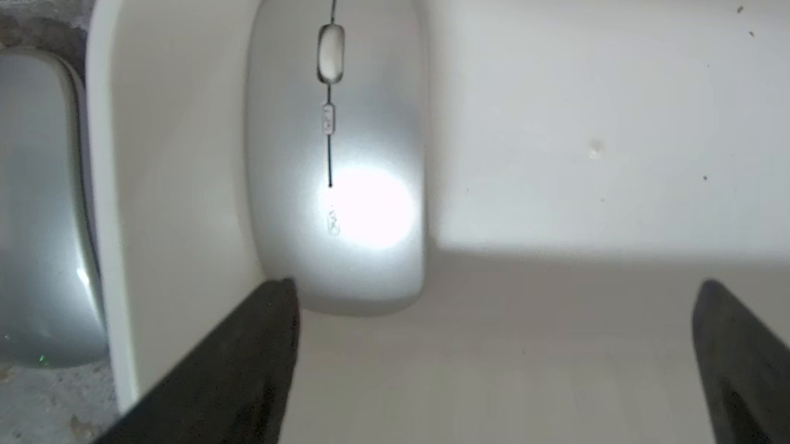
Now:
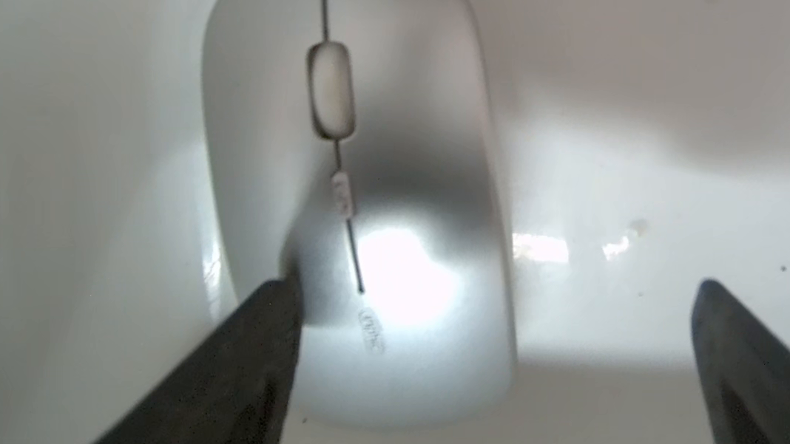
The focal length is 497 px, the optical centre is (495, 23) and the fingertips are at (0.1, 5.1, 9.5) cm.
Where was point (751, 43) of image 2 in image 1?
[662, 7]
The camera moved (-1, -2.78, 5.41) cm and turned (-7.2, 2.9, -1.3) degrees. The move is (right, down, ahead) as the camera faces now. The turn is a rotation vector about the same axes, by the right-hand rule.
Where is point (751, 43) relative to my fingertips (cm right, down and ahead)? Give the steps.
In image 1: (662, 7)
Lens distortion: small
With the camera's turn undone = (662, 7) rotated by (7.2, -2.9, 1.3) degrees = (637, -52)
Shift in x = 637 - 751 = -114 px
Pixels from centre = 637 - 495 = 142 px
Depth = (focal length × move right - pixels from centre × move ahead) / shift = (497 × (-1) - 142 × 5.41) / (-114) = (-497 - 768.22) / (-114) = -1265.22 / (-114) = 11.1 cm
Right of the camera = (x - centre x) × depth / focal length = (751 - 495) × 11.1 / 497 = 5.7 cm
Down from the camera = (y - centre y) × depth / focal length = (43 - 23) × 11.1 / 497 = 0.4 cm
From the fingertips = (right, down, depth) - fingertips = (5.7, 0.4, 11.1) - (0.1, 5.1, 9.5) = (5.6, -4.7, 1.6) cm
Between the fingers? no
